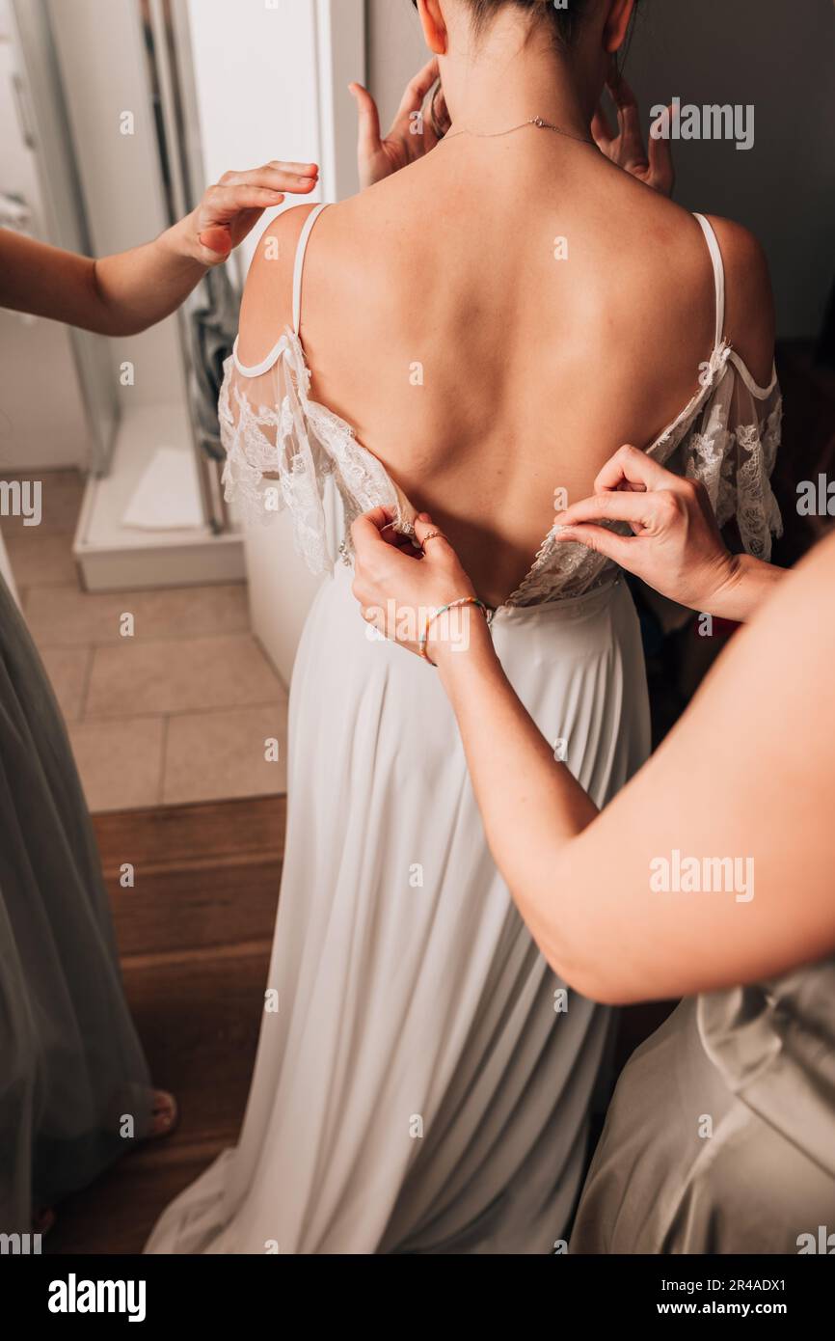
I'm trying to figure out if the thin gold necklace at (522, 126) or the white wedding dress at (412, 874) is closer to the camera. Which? The thin gold necklace
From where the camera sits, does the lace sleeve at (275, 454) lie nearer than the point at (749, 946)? No
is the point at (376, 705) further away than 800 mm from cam Yes
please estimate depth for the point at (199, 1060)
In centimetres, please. About 164.0 cm
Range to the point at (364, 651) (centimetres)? About 116.3 cm
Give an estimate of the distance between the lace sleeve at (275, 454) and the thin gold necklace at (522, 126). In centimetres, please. About 31.6 cm
